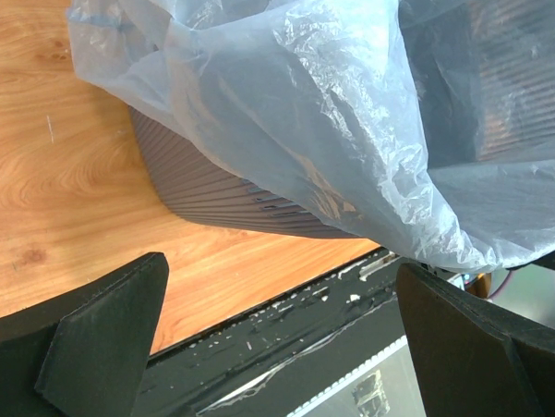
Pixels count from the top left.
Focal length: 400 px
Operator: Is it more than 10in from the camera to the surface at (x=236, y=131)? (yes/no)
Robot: No.
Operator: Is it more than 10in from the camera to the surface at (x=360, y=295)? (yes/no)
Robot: Yes.
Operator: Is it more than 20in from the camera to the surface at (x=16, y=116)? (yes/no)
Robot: No.
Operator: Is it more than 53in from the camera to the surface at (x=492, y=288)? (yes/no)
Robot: No.
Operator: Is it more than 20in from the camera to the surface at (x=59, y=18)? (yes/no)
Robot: No.
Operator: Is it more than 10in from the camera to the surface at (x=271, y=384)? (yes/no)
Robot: Yes.
